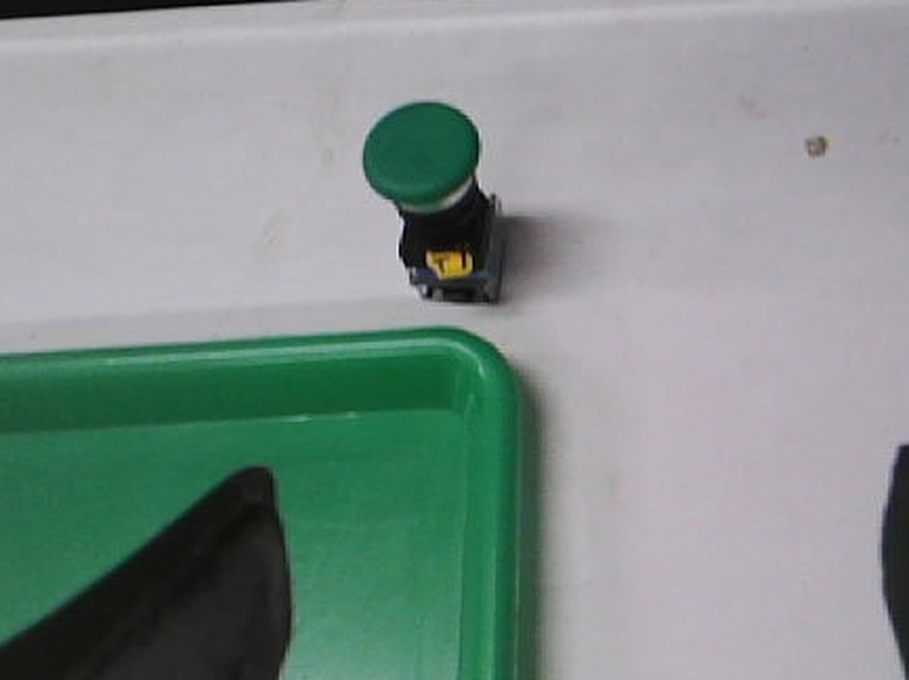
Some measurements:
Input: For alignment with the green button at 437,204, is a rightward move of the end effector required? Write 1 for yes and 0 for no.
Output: 0
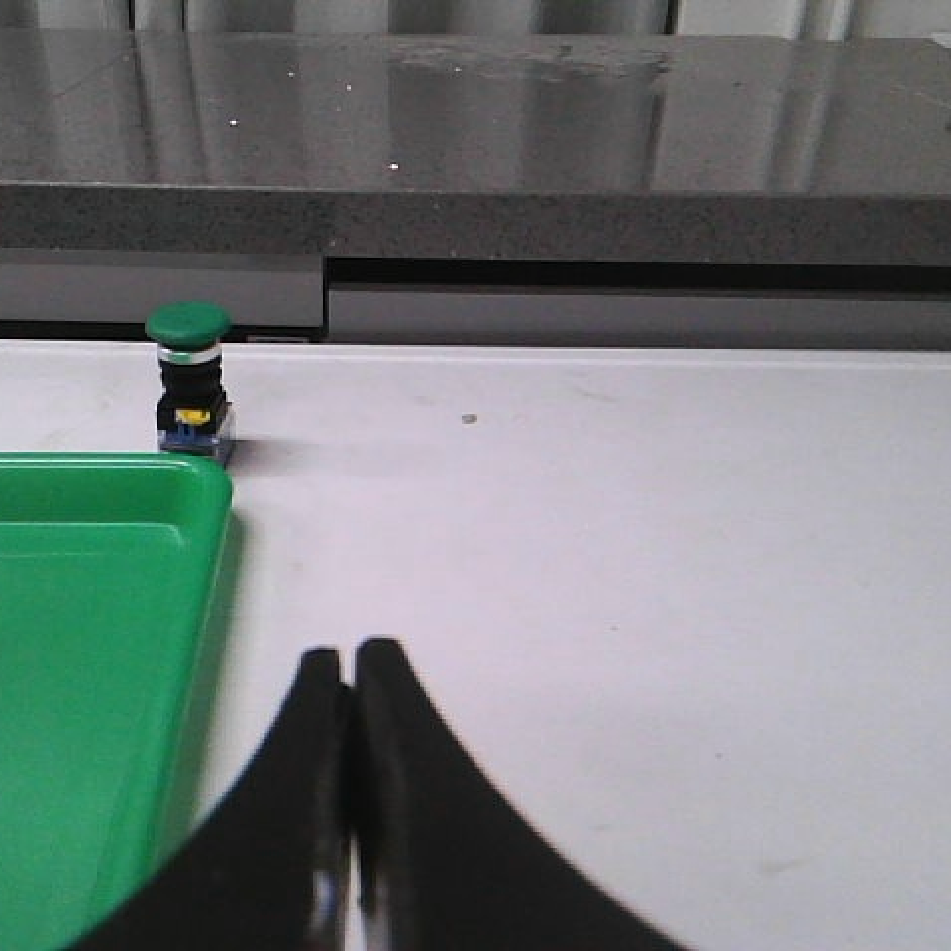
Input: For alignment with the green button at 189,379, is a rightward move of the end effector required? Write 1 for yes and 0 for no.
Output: 0
